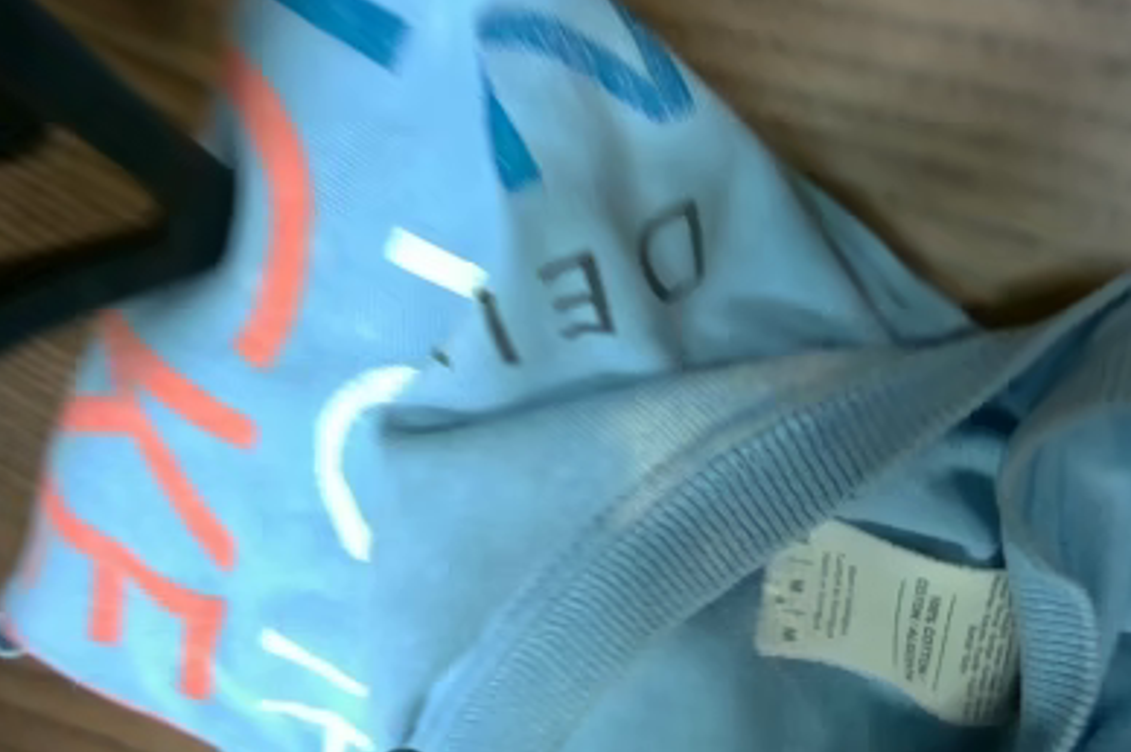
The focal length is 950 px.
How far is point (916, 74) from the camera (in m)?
0.160
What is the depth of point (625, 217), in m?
0.154
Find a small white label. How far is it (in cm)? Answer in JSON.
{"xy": [878, 610], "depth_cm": 15.7}
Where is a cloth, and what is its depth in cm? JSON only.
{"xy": [549, 362], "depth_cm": 15.6}
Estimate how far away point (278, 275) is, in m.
0.162
